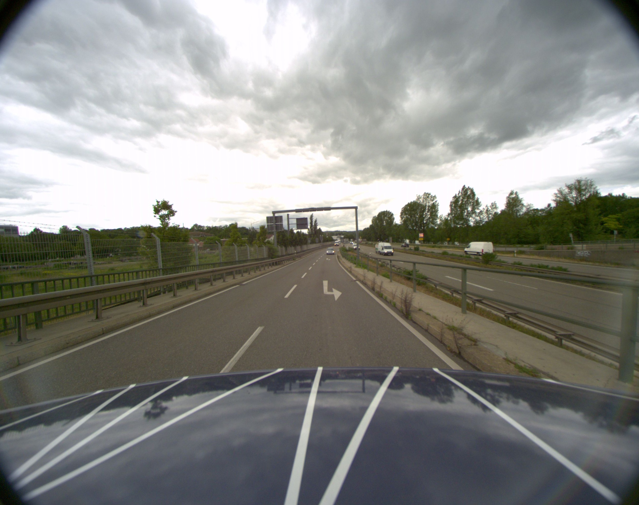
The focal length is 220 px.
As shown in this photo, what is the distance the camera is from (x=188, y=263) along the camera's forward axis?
403 inches

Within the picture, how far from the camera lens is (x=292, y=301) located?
7868mm

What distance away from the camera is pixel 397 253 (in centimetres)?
4981

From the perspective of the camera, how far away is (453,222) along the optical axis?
258ft

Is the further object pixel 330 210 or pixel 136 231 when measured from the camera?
pixel 330 210

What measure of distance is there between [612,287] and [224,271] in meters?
24.9

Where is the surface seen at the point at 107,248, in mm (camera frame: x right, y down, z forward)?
(-6123, -174, 6455)

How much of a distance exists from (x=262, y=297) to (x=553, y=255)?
44.4 m

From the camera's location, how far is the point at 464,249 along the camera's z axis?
54.0m

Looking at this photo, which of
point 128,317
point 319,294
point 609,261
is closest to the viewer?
point 128,317

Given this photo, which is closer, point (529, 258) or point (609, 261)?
point (609, 261)

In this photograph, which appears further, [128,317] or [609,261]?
[609,261]

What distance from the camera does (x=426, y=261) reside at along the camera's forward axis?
34879 mm

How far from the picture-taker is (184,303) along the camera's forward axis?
747 centimetres

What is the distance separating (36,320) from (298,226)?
4357 centimetres

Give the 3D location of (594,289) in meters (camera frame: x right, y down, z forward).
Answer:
(18.90, 2.40, 15.50)

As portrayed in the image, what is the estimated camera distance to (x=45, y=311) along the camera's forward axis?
4.20m

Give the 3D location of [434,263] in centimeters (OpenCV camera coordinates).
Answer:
(1613, 122, 3191)

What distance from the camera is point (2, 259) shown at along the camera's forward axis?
14.1 feet

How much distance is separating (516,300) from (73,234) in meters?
20.0

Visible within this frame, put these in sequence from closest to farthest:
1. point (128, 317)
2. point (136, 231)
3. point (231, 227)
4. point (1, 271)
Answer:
1. point (1, 271)
2. point (128, 317)
3. point (136, 231)
4. point (231, 227)

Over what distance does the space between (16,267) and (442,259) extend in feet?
133

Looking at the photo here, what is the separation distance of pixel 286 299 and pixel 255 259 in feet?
41.9
